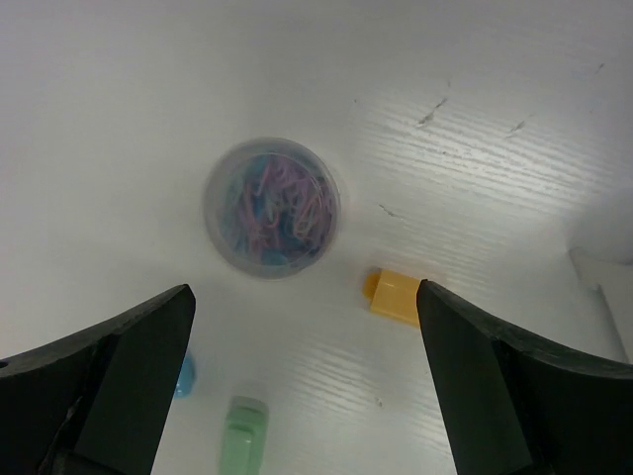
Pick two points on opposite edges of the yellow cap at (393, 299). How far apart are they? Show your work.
Actual size ≈ 2.3 cm
Edge pixels: (387, 317), (402, 273)
Size in the image = sqrt((402 - 387)^2 + (317 - 273)^2) = 46 px
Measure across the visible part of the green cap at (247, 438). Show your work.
Actual size ≈ 2.4 cm
Edge pixels: (222, 434), (264, 441)
Size in the image = sqrt((264 - 222)^2 + (441 - 434)^2) = 43 px
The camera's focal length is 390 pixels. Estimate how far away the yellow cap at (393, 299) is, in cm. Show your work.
Depth = focal length * actual size / size in the image = 390 * 2.3 / 46 = 19.5 cm
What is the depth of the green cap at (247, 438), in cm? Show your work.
Depth = focal length * actual size / size in the image = 390 * 2.4 / 43 = 21.8 cm
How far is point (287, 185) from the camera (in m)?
0.159
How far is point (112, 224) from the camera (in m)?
0.224
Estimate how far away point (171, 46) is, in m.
0.208
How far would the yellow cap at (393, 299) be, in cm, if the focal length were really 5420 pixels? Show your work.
Depth = focal length * actual size / size in the image = 5420 * 2.3 / 46 = 271.0 cm
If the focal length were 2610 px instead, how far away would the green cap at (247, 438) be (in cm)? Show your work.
Depth = focal length * actual size / size in the image = 2610 * 2.4 / 43 = 145.7 cm
